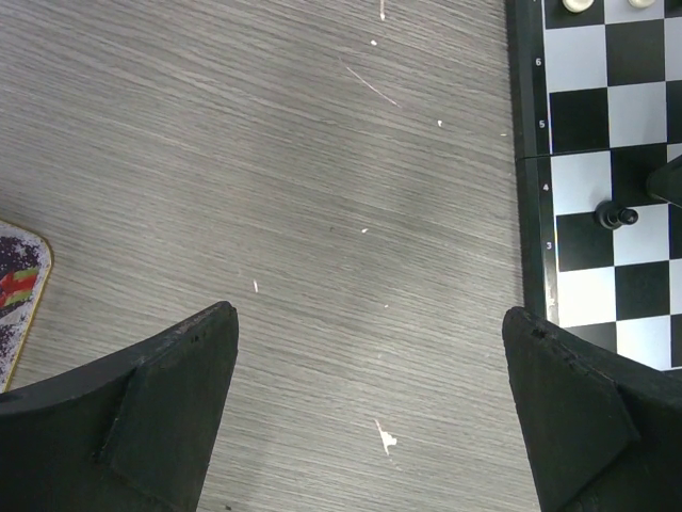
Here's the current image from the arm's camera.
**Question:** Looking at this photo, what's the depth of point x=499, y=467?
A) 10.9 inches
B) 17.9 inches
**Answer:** A

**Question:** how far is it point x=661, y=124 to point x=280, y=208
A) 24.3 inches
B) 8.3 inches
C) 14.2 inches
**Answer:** B

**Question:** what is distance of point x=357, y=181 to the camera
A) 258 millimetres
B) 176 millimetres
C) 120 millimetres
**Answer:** A

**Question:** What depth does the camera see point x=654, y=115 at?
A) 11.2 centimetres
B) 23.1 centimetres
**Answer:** B

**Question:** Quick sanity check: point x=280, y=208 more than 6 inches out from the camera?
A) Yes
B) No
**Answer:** A

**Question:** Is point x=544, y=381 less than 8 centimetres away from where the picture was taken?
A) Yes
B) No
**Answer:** B

